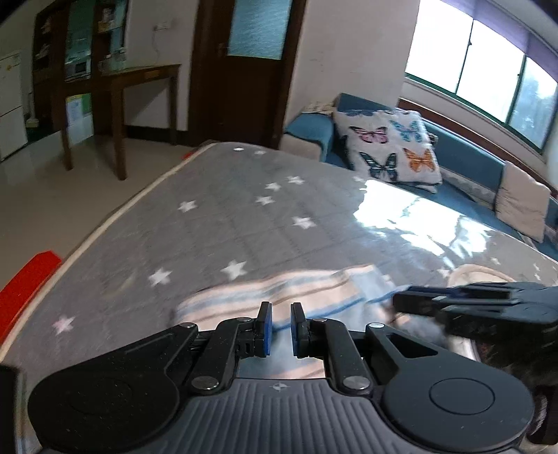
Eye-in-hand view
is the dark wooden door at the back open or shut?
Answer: it looks shut
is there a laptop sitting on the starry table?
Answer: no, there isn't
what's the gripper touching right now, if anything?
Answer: its fingers are at the edge of the striped cloth on the table.
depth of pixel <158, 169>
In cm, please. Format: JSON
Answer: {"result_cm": 174}
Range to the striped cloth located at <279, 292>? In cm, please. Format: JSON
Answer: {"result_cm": 21}
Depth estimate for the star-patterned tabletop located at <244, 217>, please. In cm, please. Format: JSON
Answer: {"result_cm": 33}
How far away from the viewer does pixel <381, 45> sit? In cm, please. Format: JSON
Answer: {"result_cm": 128}
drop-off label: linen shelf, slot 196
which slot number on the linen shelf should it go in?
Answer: it should go in slot 196.
